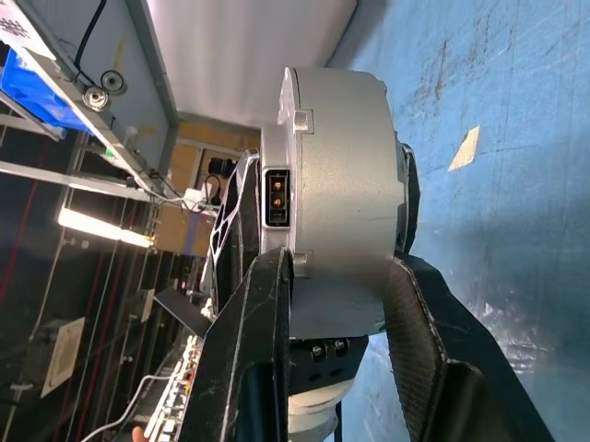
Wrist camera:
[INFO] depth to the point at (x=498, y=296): 6.7 inches
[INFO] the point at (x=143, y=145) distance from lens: 35.1 inches
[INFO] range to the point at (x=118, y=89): 20.8 inches
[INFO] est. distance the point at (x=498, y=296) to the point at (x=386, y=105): 4.8 inches
